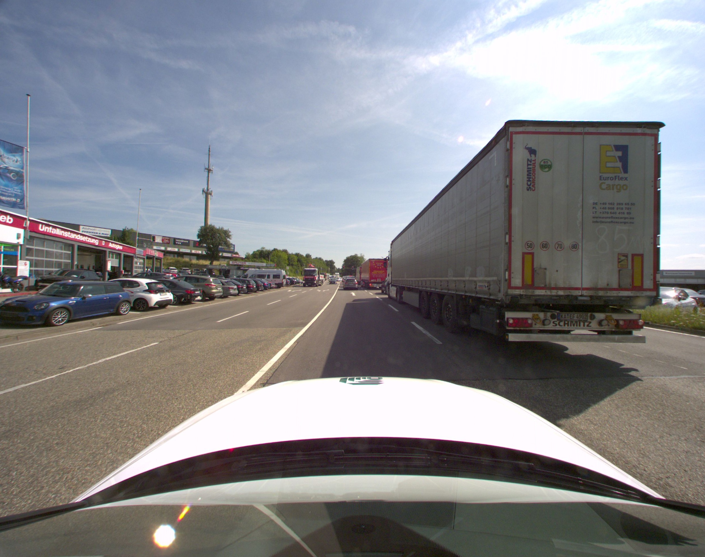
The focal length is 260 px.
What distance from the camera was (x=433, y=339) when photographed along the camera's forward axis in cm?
631

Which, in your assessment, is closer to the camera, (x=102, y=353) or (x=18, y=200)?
(x=102, y=353)

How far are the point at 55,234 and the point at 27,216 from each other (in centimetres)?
302

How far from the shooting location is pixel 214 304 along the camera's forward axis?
53.9 ft

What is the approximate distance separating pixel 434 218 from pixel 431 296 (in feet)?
8.34

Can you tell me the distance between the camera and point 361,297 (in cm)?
2078

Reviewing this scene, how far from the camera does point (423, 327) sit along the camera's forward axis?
7997 millimetres

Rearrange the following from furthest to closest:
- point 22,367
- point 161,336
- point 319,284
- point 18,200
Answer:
point 319,284 → point 18,200 → point 161,336 → point 22,367

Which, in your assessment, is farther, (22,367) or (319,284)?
(319,284)

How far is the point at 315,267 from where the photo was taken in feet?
154

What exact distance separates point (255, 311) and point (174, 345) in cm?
641

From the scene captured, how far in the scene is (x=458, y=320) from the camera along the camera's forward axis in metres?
6.67

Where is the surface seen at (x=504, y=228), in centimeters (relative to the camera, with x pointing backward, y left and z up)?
(-442, -247, 80)

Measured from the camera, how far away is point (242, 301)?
60.4ft

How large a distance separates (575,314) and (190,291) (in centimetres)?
1757

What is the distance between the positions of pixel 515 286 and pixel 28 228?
26.1 metres

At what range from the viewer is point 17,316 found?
835 centimetres

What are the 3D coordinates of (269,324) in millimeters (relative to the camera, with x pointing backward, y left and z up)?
(-9157, 3054, -1613)

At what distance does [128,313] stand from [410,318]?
1255 cm

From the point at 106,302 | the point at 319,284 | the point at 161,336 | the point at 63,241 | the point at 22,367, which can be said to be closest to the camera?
the point at 22,367

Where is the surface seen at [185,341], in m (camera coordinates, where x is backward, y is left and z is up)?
(-6.79, 4.44, -1.64)

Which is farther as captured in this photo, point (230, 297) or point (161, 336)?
point (230, 297)

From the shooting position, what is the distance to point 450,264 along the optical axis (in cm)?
690
